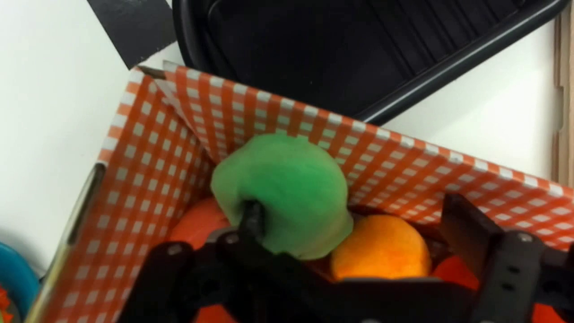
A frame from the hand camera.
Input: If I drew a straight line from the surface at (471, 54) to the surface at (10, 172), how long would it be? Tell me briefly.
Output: Around 12.9 inches.
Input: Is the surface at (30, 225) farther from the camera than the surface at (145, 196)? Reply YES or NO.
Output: YES
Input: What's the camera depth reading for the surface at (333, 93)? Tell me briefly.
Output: 9.1 inches, roughly.
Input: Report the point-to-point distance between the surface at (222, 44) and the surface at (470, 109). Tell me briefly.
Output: Approximately 7.1 inches.
